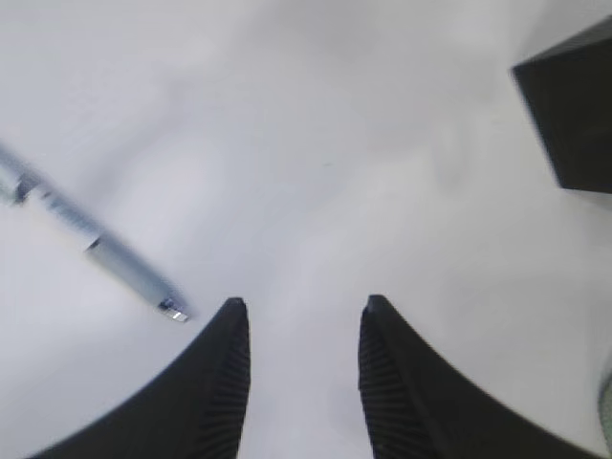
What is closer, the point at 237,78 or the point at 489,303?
the point at 237,78

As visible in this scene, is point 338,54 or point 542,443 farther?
point 338,54

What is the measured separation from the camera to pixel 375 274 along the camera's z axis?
24.6 cm

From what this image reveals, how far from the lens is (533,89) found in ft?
0.767

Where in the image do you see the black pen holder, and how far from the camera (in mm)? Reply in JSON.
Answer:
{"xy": [574, 115], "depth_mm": 217}

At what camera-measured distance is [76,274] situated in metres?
0.219

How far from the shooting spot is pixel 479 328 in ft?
0.855

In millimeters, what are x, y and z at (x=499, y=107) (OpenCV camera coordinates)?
(101, -55, 249)

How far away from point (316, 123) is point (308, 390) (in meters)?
0.138

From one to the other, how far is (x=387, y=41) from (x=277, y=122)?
69mm

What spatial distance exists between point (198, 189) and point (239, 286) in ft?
0.170

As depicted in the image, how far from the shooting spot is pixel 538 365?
0.270m

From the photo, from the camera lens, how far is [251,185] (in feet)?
0.751

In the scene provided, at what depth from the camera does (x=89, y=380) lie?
0.227m

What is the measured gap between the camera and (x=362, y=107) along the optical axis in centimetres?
23.6

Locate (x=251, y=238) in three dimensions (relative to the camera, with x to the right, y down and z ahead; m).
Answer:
(-0.028, 0.013, 0.232)

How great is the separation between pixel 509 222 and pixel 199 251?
16.5cm

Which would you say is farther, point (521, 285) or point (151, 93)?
point (521, 285)
